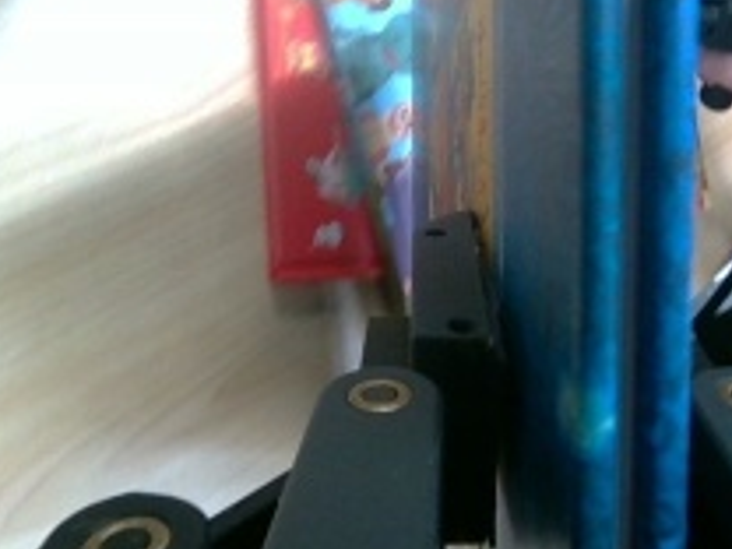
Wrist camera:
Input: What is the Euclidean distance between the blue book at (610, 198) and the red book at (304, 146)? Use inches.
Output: The segment joining the blue book at (610, 198) and the red book at (304, 146) has a length of 11.3 inches.
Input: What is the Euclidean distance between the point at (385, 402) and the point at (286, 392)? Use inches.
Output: The segment joining the point at (385, 402) and the point at (286, 392) has a length of 10.6 inches.
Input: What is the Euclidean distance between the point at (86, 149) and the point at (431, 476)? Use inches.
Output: The segment joining the point at (86, 149) and the point at (431, 476) has a length of 10.5 inches.
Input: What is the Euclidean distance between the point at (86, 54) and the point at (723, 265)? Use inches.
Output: The segment joining the point at (86, 54) and the point at (723, 265) has a length of 17.4 inches.
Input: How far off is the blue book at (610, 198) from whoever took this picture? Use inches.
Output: In this image, the depth of the blue book at (610, 198) is roughly 2.3 inches.
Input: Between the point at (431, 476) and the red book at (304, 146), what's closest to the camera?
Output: Looking at the point at (431, 476) and the red book at (304, 146), what sits nearer the lens is the point at (431, 476).
